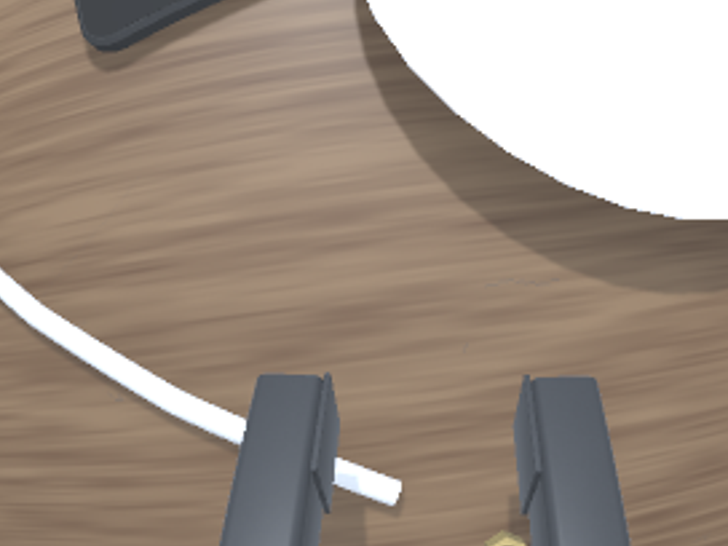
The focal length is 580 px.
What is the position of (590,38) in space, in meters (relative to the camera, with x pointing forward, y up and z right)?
(0.136, 0.063, 0.059)

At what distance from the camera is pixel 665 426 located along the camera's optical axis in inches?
5.21

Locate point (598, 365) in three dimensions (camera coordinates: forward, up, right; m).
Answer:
(0.135, -0.023, 0.059)

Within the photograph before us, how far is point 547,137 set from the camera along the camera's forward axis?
12.3 cm

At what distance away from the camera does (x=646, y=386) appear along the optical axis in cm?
13.3

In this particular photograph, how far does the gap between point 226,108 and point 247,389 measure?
7.2 centimetres

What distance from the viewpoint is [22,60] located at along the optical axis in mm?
151

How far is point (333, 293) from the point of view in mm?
140

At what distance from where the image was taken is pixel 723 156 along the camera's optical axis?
12.3 cm

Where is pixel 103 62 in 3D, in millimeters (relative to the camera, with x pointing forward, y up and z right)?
(148, 61, -76)

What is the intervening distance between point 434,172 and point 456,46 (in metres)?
0.032

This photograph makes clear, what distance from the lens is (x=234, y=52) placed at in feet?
0.479

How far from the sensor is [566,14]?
137mm

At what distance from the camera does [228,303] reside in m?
0.141
